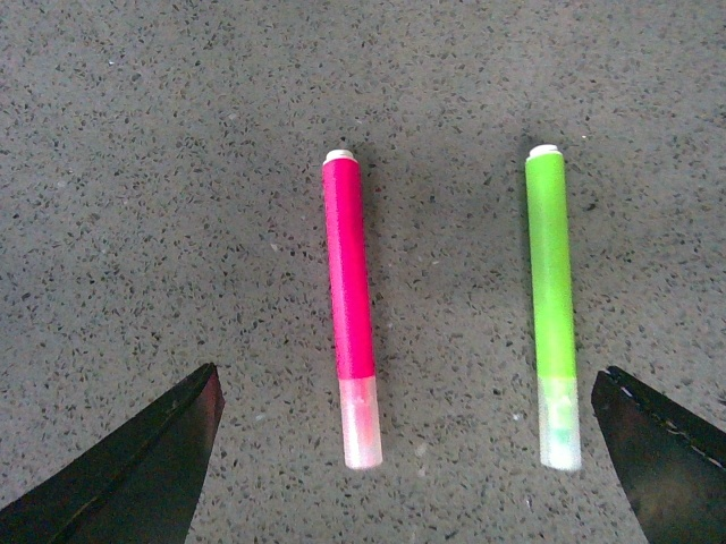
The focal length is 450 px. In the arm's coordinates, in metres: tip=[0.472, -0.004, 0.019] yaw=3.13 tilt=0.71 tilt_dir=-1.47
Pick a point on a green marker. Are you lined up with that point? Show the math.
Green marker: pixel (548, 243)
Going straight down, the gripper lands at: (399, 370)
Offset right in the image ≈ 0.057 m
Offset up in the image ≈ 0.051 m
Image right, in the arm's axes = (cos(yaw), sin(yaw)) = (cos(3.13), sin(3.13)) = (-1.000, 0.012)
Image up, in the arm's axes = (-sin(yaw), cos(yaw)) = (-0.012, -1.000)
Move = offset right * image right + offset up * image up = 0.057 * (-1.000, 0.012) + 0.051 * (-0.012, -1.000) = (-0.058, -0.050) m
New position = tip + move = (0.472, -0.004) + (-0.058, -0.050) = (0.414, -0.054) m
Length of the move = sqrt((-0.058)^2 + (-0.050)^2) = 0.077 m
Lined up (within 0.02 m)? 0.077 >= 0.02, so no
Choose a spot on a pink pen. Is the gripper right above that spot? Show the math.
Pink pen: pixel (342, 170)
Going straight down, the gripper lands at: (399, 370)
Offset right in the image ≈ -0.024 m
Offset up in the image ≈ 0.080 m
Image right, in the arm's axes = (cos(yaw), sin(yaw)) = (cos(3.13), sin(3.13)) = (-1.000, 0.012)
Image up, in the arm's axes = (-sin(yaw), cos(yaw)) = (-0.012, -1.000)
Move = offset right * image right + offset up * image up = -0.024 * (-1.000, 0.012) + 0.080 * (-0.012, -1.000) = (0.023, -0.080) m
New position = tip + move = (0.472, -0.004) + (0.023, -0.080) = (0.495, -0.084) m
Length of the move = sqrt(0.023^2 + (-0.080)^2) = 0.083 m
Lined up (within 0.02 m)? 0.083 >= 0.02, so no
